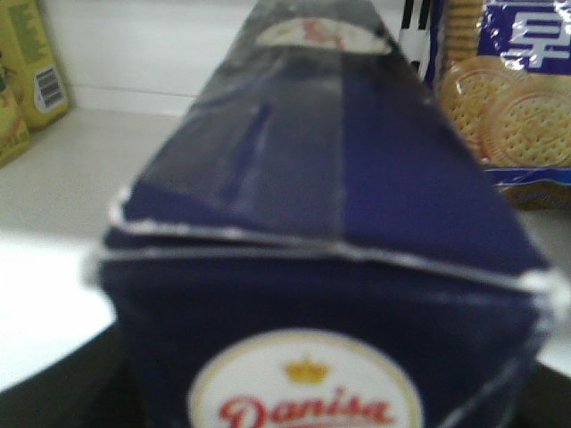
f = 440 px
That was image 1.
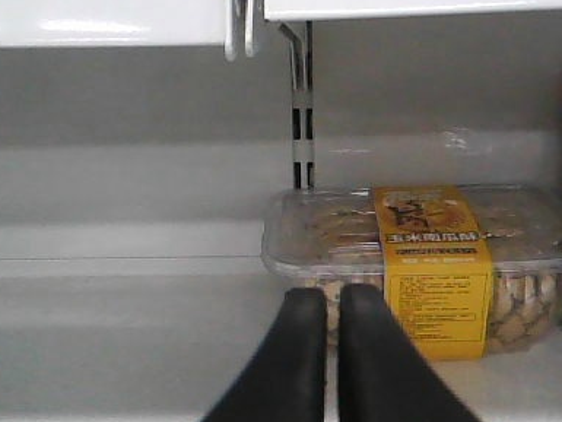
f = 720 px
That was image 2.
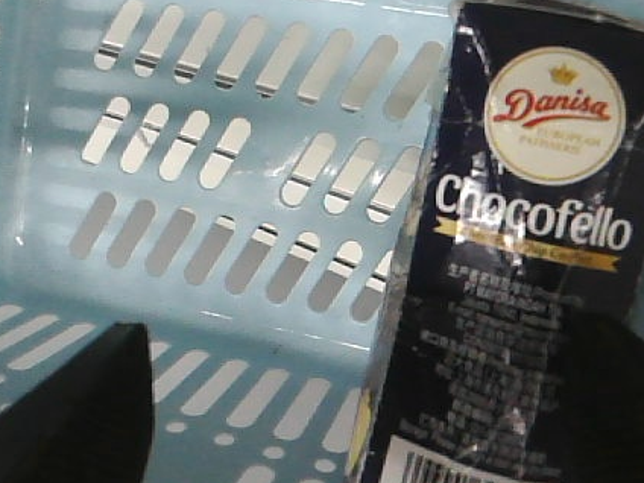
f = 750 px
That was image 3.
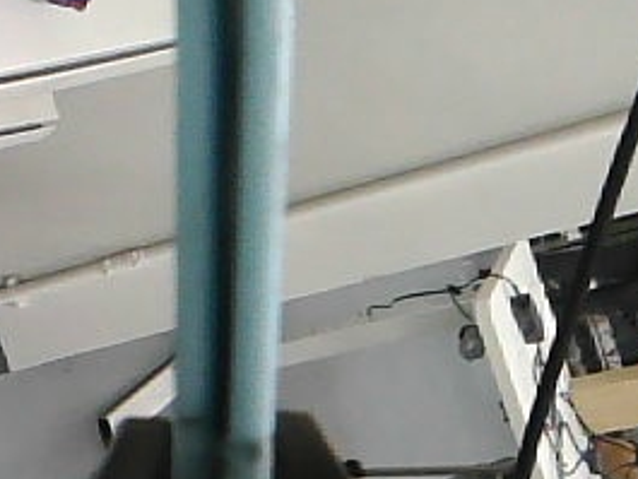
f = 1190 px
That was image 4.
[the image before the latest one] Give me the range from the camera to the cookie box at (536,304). 12.3 centimeters
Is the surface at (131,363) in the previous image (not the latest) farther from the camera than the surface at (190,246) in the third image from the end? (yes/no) no
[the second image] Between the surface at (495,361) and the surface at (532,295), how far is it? 6.0 centimeters
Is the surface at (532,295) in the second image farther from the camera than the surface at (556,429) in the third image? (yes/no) yes
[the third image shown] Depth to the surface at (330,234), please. 30.2 centimeters
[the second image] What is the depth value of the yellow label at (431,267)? 49.3 centimeters
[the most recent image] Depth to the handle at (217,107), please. 9.6 centimeters
